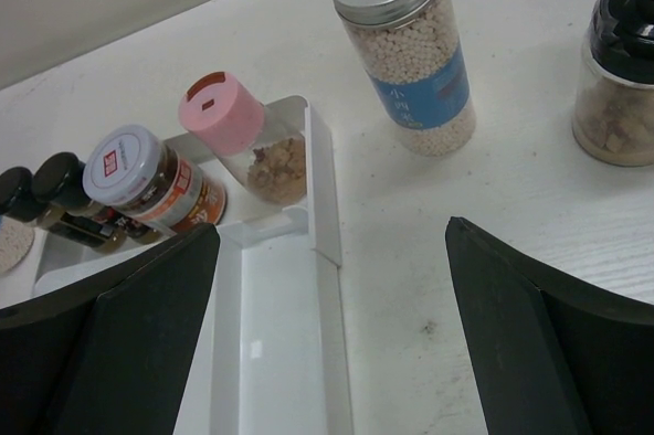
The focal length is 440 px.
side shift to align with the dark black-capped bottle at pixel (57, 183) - left by 19.9 cm
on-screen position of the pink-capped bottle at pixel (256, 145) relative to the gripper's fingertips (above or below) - above
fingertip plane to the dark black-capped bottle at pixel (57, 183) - 11.2 cm
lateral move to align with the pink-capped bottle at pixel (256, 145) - left by 5.5 cm
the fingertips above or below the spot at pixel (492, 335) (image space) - above
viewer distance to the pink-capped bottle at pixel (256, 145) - 29.7 cm
